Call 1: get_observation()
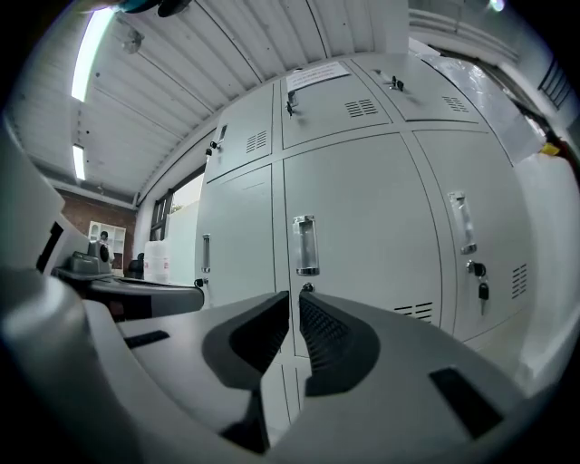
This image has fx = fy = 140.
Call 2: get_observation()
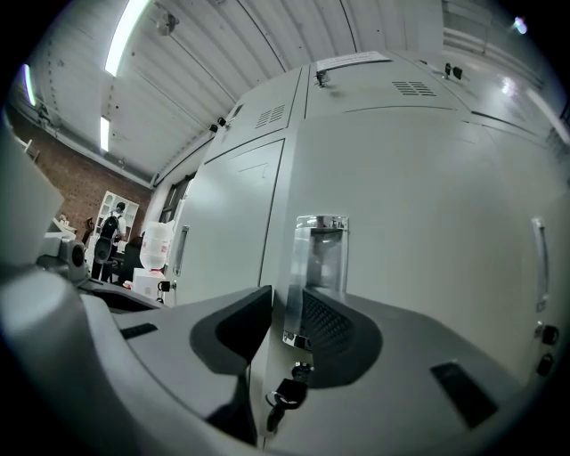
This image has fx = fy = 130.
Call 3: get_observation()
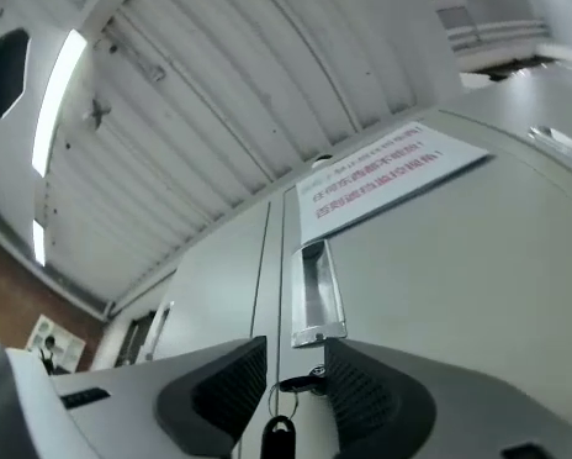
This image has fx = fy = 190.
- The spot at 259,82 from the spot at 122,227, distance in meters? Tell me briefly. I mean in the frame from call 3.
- They're about 2.043 m apart.
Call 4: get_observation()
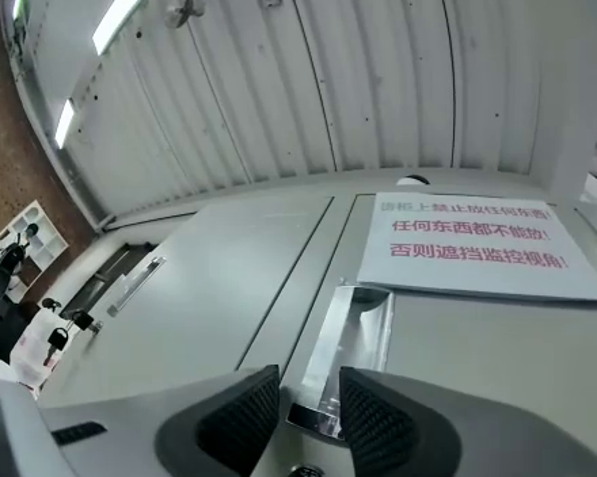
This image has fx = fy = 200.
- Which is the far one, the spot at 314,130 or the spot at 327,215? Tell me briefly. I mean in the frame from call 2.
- The spot at 314,130, it's more distant.
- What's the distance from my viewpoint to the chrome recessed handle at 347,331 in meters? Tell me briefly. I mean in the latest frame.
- The depth is 0.116 m.
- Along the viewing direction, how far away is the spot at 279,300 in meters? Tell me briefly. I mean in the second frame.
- Estimated at 0.132 m.
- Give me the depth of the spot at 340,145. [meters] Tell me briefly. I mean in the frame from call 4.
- Approximately 1.287 m.
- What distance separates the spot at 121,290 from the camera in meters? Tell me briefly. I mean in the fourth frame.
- The camera is 0.244 m from the spot at 121,290.
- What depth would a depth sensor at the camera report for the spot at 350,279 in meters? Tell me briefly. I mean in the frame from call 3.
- Around 0.136 m.
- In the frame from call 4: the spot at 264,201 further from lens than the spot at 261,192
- No.
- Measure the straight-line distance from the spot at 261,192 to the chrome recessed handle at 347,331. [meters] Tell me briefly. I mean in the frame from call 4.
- 1.455 m
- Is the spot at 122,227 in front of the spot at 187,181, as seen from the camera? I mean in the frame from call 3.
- No.
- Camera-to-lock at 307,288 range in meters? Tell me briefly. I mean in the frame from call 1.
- Somewhere near 0.225 m.
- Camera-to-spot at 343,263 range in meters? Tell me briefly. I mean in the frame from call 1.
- I'd say 0.214 m.
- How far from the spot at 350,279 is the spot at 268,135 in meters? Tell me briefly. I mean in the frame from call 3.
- 1.356 m
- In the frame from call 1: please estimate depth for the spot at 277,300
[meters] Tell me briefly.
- It's 0.087 m away.
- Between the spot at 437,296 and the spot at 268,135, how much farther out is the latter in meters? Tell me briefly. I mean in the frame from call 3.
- Roughly 1.186 m.
